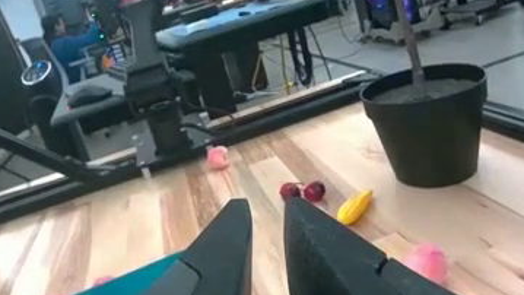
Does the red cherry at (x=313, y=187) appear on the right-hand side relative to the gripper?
Yes.

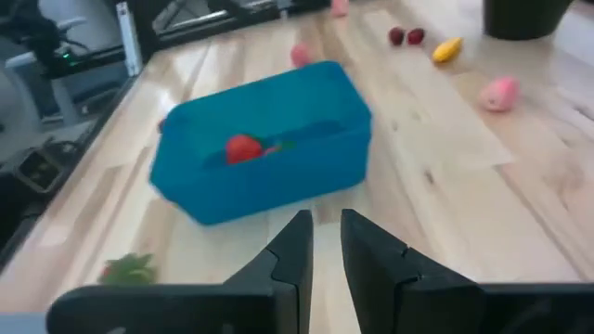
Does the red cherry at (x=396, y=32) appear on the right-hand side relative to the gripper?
Yes.

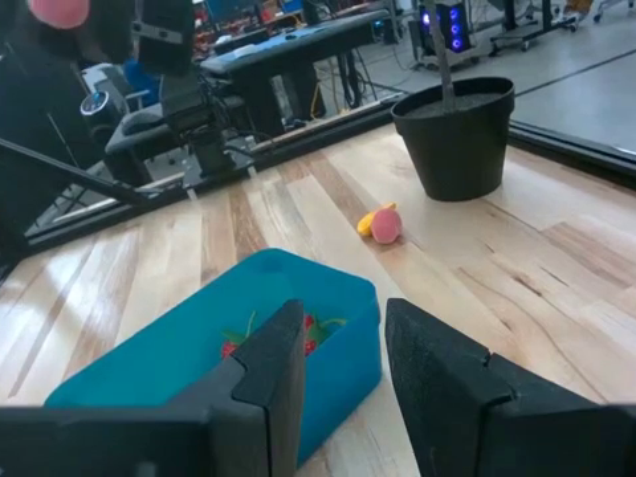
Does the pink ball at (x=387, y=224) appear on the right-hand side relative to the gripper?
Yes.

